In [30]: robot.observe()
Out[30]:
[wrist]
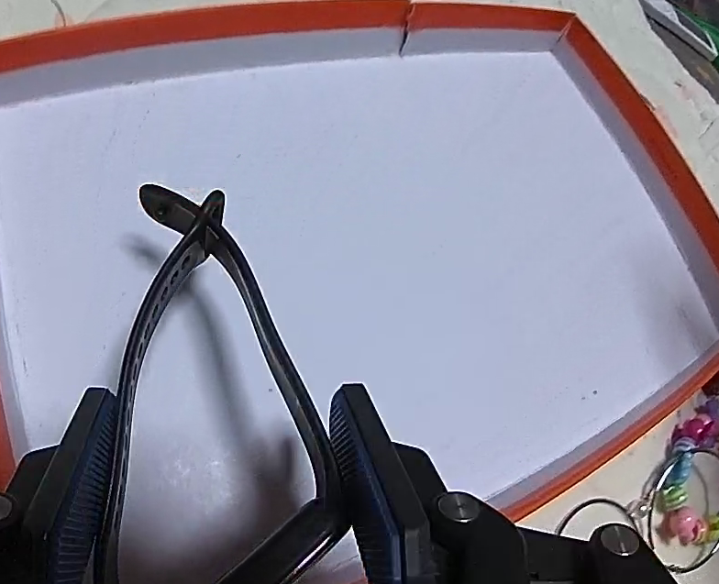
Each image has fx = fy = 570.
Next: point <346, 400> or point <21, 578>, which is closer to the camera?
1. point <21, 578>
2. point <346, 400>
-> 1.
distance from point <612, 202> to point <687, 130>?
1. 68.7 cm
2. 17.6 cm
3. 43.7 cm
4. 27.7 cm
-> 2.
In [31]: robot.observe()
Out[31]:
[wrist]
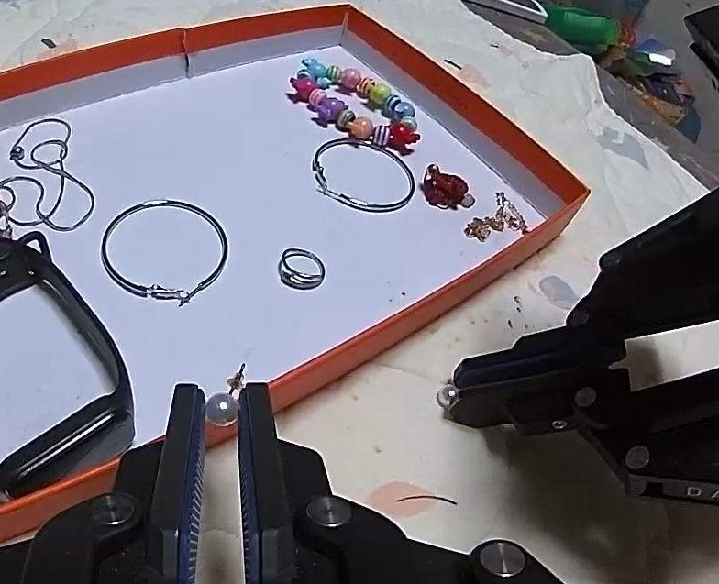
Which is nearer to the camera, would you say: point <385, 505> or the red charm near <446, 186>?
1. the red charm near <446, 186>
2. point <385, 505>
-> 2.
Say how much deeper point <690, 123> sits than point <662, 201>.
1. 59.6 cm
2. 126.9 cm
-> 2.
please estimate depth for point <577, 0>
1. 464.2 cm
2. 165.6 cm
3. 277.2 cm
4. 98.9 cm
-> 2.
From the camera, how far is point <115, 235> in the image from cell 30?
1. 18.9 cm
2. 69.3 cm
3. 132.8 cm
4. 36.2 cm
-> 1.
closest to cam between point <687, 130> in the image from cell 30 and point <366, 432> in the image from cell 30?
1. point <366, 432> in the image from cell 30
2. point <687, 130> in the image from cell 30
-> 1.
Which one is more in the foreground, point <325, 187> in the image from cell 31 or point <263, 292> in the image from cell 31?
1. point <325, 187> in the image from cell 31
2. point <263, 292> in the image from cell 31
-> 2.
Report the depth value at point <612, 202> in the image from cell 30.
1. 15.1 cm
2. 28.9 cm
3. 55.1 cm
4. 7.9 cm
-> 2.
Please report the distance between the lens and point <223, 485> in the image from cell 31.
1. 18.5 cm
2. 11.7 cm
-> 1.
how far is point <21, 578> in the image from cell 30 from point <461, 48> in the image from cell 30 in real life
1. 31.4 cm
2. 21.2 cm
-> 1.
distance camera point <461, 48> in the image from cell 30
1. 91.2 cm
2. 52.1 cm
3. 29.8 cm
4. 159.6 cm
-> 3.
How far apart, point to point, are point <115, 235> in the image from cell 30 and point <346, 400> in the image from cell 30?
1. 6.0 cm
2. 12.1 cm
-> 2.
